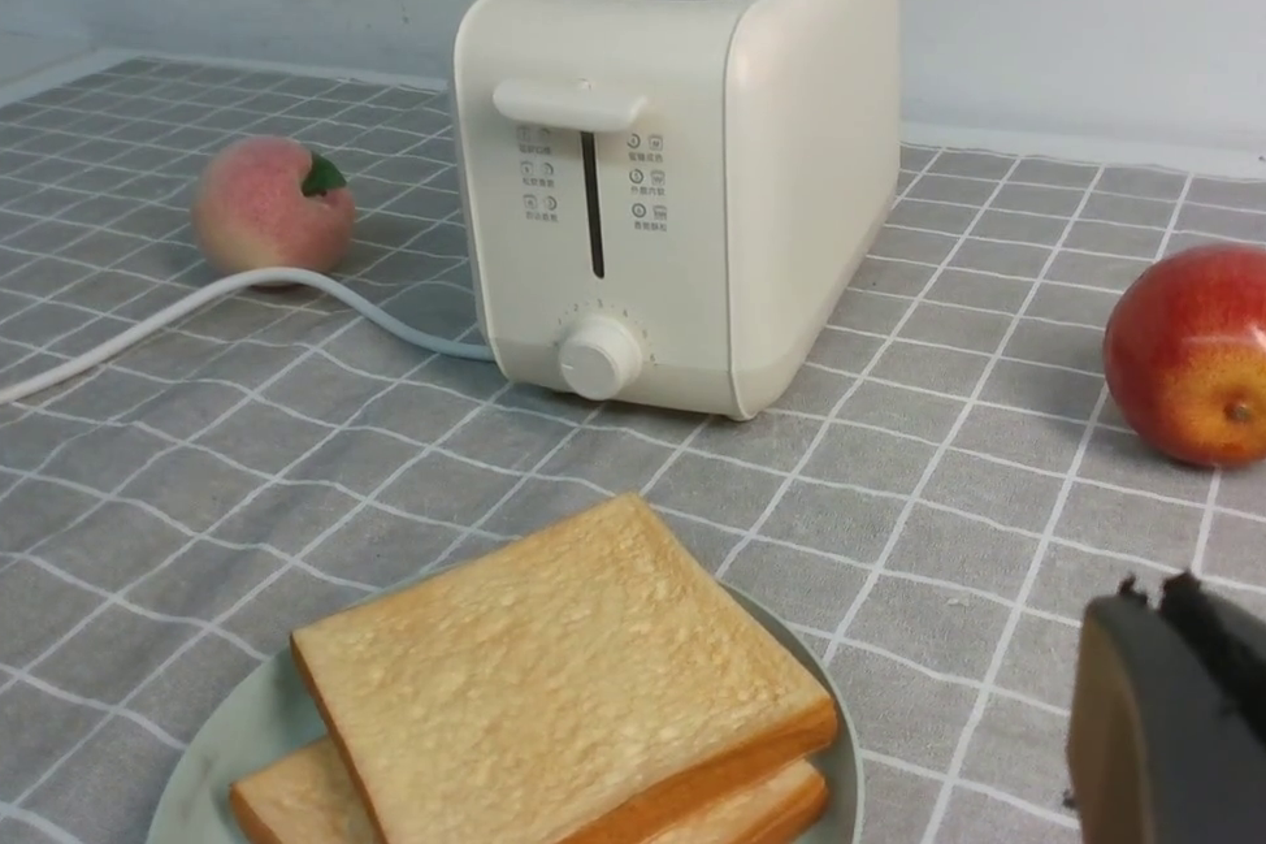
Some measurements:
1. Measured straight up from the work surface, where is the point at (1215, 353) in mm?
55
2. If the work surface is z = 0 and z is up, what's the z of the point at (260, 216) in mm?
50
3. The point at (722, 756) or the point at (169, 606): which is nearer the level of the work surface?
point at (169, 606)
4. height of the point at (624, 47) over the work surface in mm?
157
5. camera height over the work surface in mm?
265
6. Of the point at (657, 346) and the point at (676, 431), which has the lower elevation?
point at (676, 431)
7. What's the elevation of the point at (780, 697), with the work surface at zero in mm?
33
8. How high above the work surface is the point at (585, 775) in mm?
33
